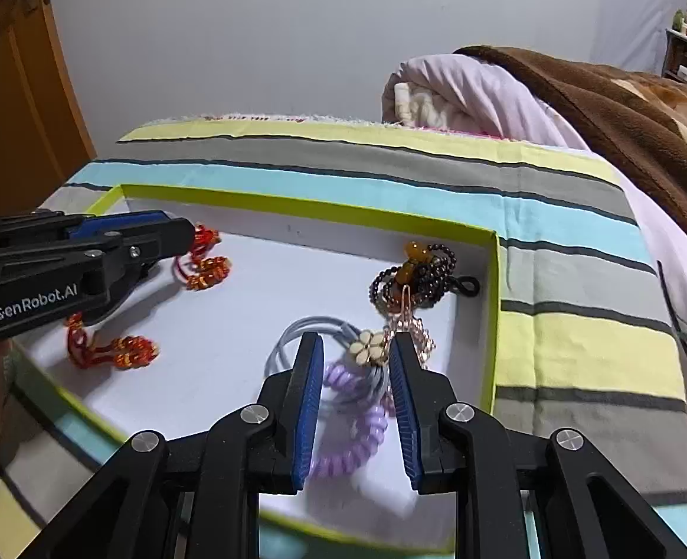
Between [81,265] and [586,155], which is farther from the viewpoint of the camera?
[586,155]

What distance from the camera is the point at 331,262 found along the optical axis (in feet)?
0.69

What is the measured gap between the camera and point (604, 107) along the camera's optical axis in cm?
37.6

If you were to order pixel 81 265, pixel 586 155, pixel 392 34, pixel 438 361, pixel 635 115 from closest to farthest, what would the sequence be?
1. pixel 81 265
2. pixel 438 361
3. pixel 586 155
4. pixel 635 115
5. pixel 392 34

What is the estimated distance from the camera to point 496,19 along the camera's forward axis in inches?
39.99

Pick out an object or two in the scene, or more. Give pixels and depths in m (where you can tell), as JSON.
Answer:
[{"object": "flower charm", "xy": [368, 345], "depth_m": 0.152}, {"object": "wooden door", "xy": [31, 73]}, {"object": "purple spiral hair tie", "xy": [356, 424]}]

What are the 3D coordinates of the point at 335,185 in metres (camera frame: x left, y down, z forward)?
(0.006, -0.070, 0.266)

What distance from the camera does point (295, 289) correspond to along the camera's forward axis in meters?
0.20

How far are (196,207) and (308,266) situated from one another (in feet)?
0.31

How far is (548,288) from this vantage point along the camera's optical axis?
7.12 inches

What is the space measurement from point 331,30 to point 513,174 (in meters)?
1.06

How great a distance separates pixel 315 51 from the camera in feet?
3.44

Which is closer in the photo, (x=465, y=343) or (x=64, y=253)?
(x=64, y=253)

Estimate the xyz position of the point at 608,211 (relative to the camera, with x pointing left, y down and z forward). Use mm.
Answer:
(-203, -48, 221)

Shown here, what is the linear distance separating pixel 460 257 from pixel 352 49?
116.5 centimetres

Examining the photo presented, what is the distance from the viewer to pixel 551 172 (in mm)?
260

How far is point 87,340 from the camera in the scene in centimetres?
17.6
